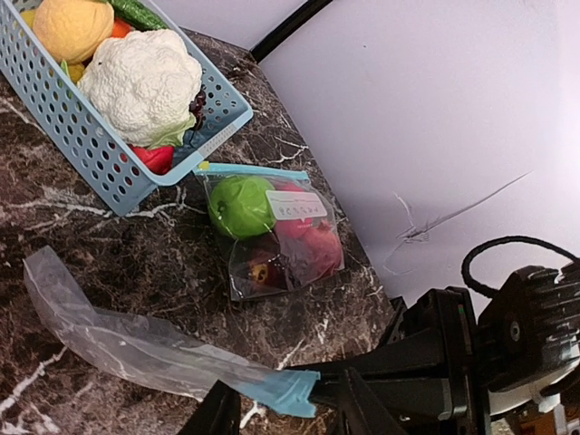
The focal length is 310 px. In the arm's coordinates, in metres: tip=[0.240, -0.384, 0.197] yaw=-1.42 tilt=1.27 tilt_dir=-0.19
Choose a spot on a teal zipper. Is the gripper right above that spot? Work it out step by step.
Teal zipper: pixel (216, 168)
Going straight down, the gripper lands at: (113, 397)
Offset right in the image ~ 0.030 m
Offset up in the image ~ 0.242 m
Image right, in the arm's axes = (cos(yaw), sin(yaw)) = (cos(-1.42), sin(-1.42)) = (0.150, -0.989)
Image up, in the arm's axes = (-sin(yaw), cos(yaw)) = (0.989, 0.150)
Move = offset right * image right + offset up * image up = 0.030 * (0.150, -0.989) + 0.242 * (0.989, 0.150) = (0.244, 0.007) m
New position = tip + move = (0.240, -0.384) + (0.244, 0.007) = (0.484, -0.377) m
Distance to move = sqrt(0.244**2 + 0.007**2) = 0.244 m
Lined up (within 0.02 m)? 0.244 >= 0.02, so no
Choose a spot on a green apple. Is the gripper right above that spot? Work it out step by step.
Green apple: pixel (240, 212)
Going straight down, the gripper lands at: (113, 397)
Offset right in the image ~ 0.062 m
Offset up in the image ~ 0.190 m
Image right, in the arm's axes = (cos(yaw), sin(yaw)) = (cos(-1.42), sin(-1.42)) = (0.150, -0.989)
Image up, in the arm's axes = (-sin(yaw), cos(yaw)) = (0.989, 0.150)
Move = offset right * image right + offset up * image up = 0.062 * (0.150, -0.989) + 0.190 * (0.989, 0.150) = (0.197, -0.033) m
New position = tip + move = (0.240, -0.384) + (0.197, -0.033) = (0.437, -0.417) m
Distance to move = sqrt(0.197**2 + (-0.033)**2) = 0.200 m
Lined up (within 0.02 m)? 0.200 >= 0.02, so no
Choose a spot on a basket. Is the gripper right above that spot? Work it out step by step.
Basket: pixel (85, 138)
Going straight down, the gripper lands at: (113, 397)
Offset right in the image ~ -0.103 m
Offset up in the image ~ 0.174 m
Image right, in the arm's axes = (cos(yaw), sin(yaw)) = (cos(-1.42), sin(-1.42)) = (0.150, -0.989)
Image up, in the arm's axes = (-sin(yaw), cos(yaw)) = (0.989, 0.150)
Move = offset right * image right + offset up * image up = -0.103 * (0.150, -0.989) + 0.174 * (0.989, 0.150) = (0.157, 0.128) m
New position = tip + move = (0.240, -0.384) + (0.157, 0.128) = (0.397, -0.256) m
Distance to move = sqrt(0.157**2 + 0.128**2) = 0.203 m
Lined up (within 0.02 m)? 0.203 >= 0.02, so no
